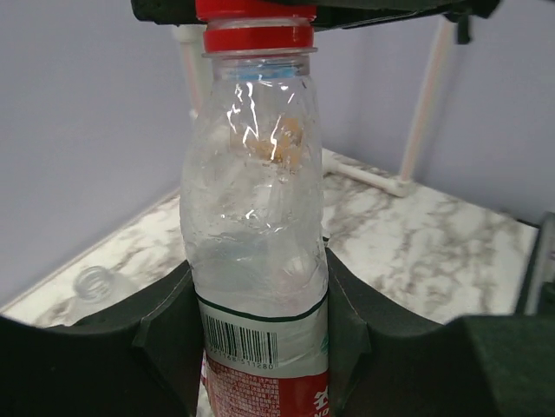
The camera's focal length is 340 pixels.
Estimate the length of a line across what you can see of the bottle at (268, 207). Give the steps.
Actual size ≈ 4.4 cm
Edge pixels: (180, 211), (321, 205)
Size in pixels = sqrt((321 - 180)^2 + (211 - 205)^2) = 141 px
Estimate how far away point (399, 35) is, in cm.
69.7
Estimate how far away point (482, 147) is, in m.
0.732
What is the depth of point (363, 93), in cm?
82.1
